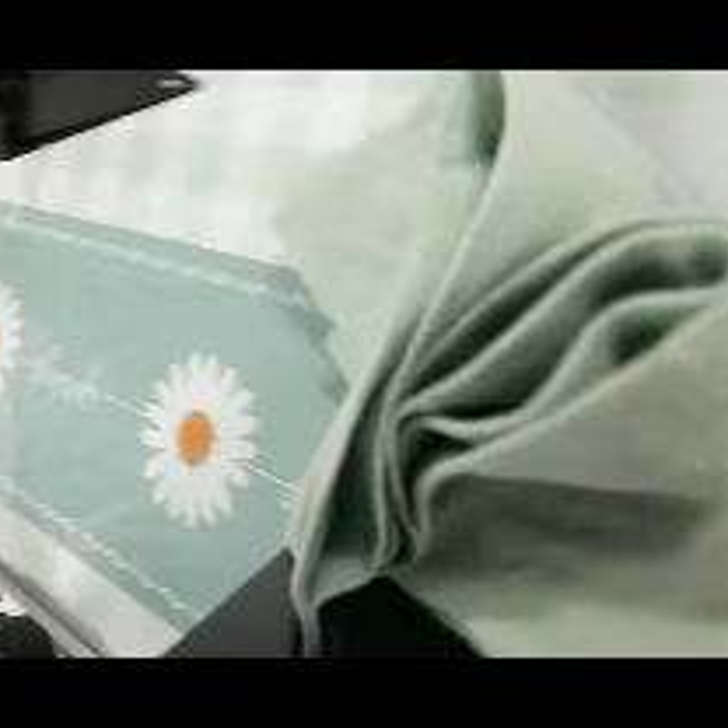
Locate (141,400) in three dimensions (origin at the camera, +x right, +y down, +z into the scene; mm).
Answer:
(-177, 29, 629)

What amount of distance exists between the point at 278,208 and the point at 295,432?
0.161 m

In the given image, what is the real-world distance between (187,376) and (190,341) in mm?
27

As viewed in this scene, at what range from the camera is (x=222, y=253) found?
1.969ft

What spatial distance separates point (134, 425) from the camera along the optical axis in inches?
24.72

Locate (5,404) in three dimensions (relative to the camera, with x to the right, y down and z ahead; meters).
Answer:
(-0.347, 0.038, 0.755)

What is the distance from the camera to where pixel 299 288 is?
0.548 meters

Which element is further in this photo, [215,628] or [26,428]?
[26,428]

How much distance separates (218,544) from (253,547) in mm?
32

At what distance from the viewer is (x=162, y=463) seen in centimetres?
60.1

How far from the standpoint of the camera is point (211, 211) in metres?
0.612

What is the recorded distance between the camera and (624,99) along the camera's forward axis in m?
0.431

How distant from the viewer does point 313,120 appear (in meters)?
0.565

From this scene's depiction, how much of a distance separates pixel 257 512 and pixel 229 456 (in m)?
0.049

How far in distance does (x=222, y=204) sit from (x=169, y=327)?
0.103 meters

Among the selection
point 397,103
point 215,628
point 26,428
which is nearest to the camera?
point 215,628

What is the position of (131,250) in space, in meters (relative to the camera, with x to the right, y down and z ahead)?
(-0.194, -0.095, 0.664)

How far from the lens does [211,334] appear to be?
593 millimetres

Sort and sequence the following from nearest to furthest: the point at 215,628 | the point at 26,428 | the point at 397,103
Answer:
the point at 215,628 → the point at 397,103 → the point at 26,428

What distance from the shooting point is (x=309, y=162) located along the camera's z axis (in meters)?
0.559

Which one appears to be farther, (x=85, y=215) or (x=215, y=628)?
(x=85, y=215)

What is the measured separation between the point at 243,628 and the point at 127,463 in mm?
517
